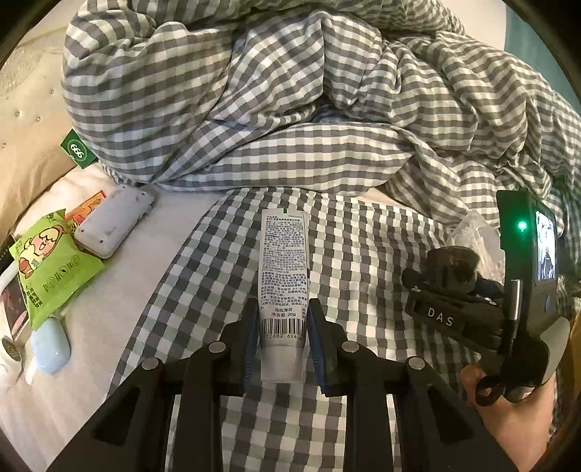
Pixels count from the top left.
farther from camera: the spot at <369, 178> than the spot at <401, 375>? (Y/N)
Y.
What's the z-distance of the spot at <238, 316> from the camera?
16.0cm.
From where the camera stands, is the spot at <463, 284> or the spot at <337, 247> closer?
The spot at <463, 284>.
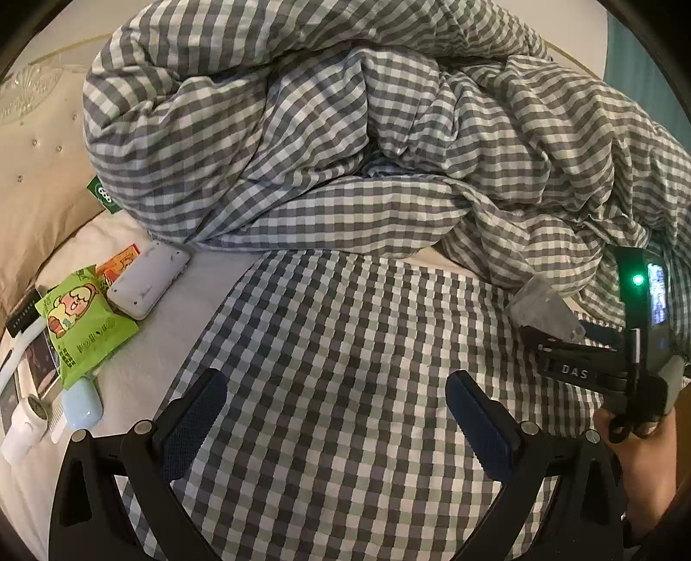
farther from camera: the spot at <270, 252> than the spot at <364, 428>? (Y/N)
Y.
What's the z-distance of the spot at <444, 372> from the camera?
21.7cm.
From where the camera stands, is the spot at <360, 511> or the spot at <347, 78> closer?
The spot at <360, 511>.
